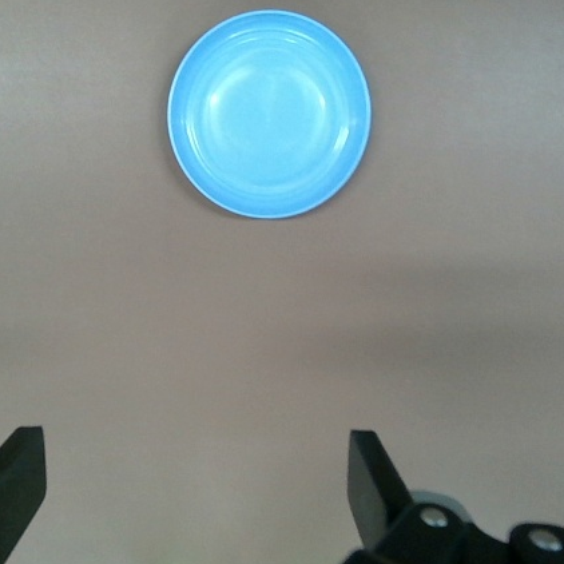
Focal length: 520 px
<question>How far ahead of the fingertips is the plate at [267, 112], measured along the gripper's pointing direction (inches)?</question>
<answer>15.1 in</answer>
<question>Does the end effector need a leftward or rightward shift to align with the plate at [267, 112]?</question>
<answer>right</answer>
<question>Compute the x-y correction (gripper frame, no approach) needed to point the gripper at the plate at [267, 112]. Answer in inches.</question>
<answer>1.8 in right, then 6.3 in up</answer>
